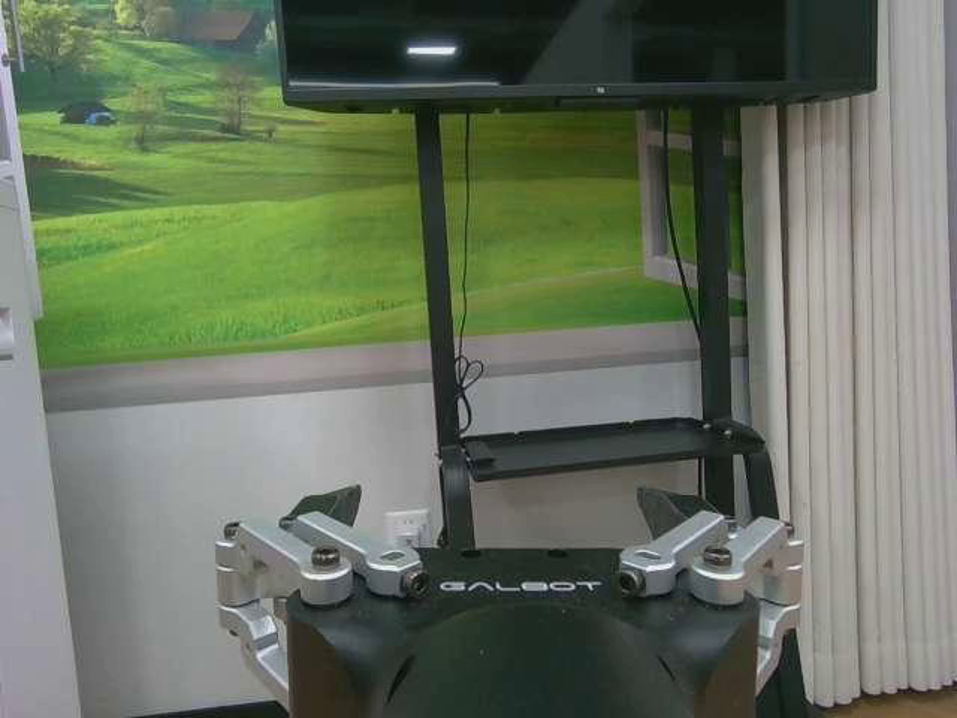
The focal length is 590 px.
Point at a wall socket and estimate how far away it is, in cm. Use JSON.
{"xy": [407, 527], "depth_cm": 118.2}
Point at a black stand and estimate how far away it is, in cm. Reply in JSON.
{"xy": [715, 440], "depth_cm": 99.8}
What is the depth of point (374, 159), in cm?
112.2
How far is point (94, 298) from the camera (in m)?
1.10
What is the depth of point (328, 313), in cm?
114.0
